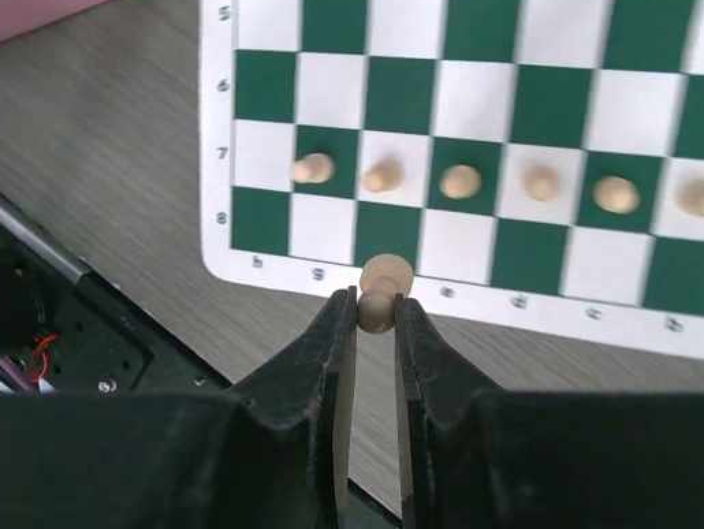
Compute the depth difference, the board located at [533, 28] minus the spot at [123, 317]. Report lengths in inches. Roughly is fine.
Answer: -5
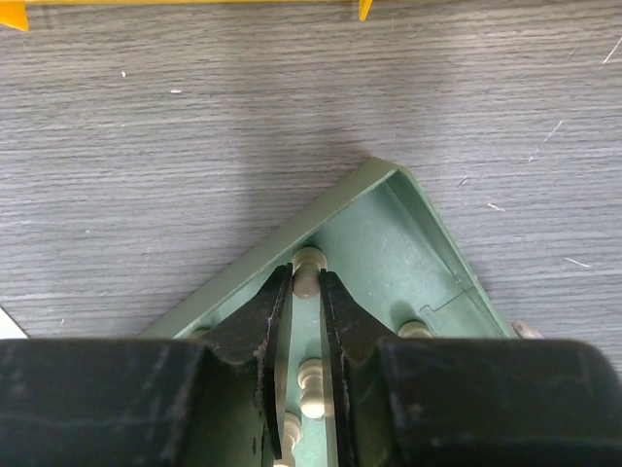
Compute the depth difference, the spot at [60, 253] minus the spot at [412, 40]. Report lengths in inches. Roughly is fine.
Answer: 1
